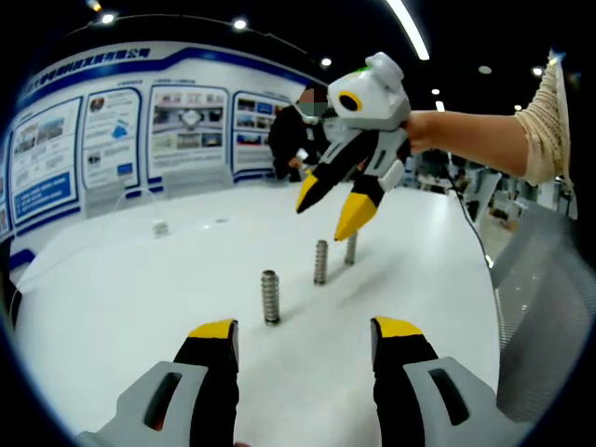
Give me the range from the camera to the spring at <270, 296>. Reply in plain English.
I'd say 17.2 cm.
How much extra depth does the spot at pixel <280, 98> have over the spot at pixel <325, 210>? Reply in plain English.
Just about 173.9 cm.
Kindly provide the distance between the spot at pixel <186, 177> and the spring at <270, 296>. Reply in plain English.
It's about 104.2 cm.
